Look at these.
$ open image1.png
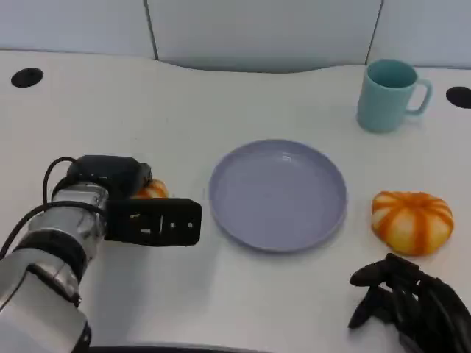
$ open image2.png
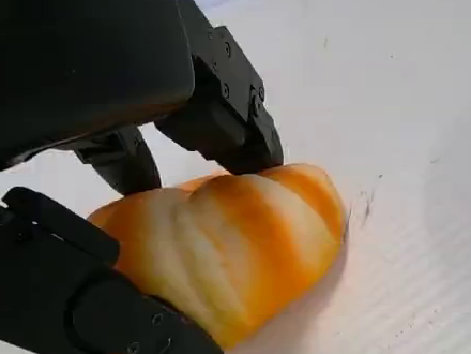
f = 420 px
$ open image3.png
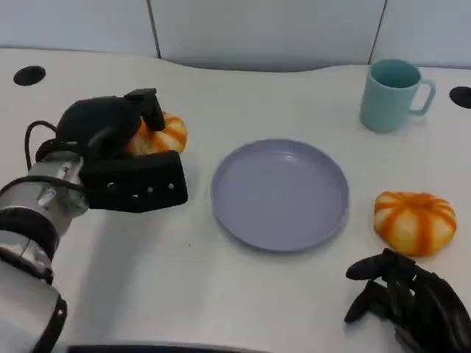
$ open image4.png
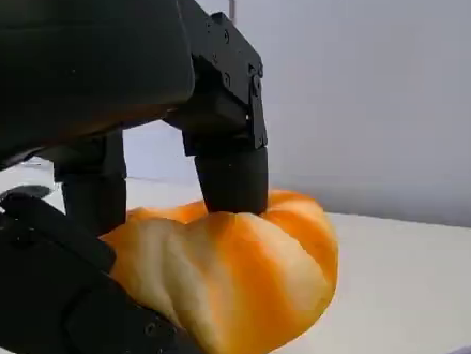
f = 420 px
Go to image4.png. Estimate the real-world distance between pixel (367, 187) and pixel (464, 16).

Approx. 16.7 cm

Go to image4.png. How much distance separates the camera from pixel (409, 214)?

Approx. 44.2 cm

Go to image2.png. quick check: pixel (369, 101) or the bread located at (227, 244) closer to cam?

The bread located at (227, 244)

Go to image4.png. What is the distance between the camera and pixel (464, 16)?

Approx. 35.9 cm

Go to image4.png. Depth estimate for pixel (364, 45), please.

Approx. 38.5 cm

